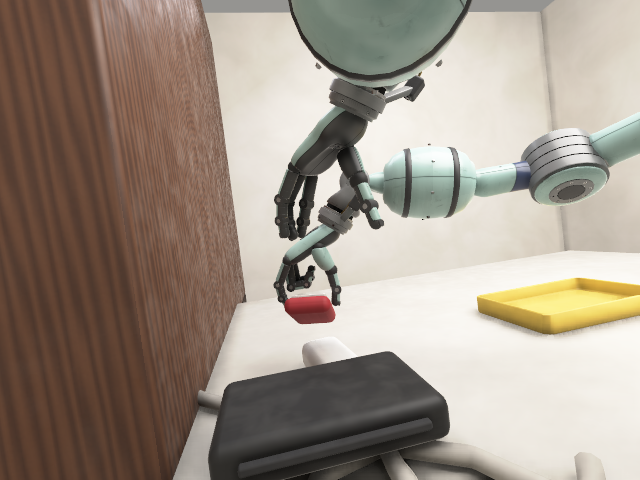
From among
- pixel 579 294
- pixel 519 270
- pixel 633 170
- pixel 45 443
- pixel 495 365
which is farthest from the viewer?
pixel 633 170

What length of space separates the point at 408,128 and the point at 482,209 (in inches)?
30.83

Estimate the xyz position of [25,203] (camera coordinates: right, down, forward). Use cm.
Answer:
(-30.9, -3.8, 33.5)

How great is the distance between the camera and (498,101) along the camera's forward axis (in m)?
2.292

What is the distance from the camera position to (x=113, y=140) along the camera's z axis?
0.351 metres

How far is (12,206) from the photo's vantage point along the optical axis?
1.091ft

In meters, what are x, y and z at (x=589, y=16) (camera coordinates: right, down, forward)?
(1.711, -1.419, 2.028)

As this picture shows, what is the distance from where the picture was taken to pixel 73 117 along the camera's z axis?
342 millimetres

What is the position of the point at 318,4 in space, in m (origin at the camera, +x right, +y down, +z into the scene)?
(-0.001, -0.133, 0.180)

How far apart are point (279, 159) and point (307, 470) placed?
186.7 centimetres

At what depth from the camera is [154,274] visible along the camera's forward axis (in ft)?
1.344

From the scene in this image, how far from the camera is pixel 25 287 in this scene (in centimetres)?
33.5

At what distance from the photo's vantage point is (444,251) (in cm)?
222.6

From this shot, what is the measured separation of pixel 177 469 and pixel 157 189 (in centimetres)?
37.1

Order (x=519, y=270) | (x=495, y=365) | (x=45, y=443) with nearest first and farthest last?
(x=45, y=443) → (x=495, y=365) → (x=519, y=270)

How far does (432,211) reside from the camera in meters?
0.512

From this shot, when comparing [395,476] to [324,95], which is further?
[324,95]

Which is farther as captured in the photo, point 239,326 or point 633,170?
point 633,170

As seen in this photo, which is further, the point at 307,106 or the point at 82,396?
the point at 307,106

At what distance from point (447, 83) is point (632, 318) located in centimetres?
199.4

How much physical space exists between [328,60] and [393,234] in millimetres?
2010

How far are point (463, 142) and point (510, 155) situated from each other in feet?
1.260

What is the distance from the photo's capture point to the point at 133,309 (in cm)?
35.5
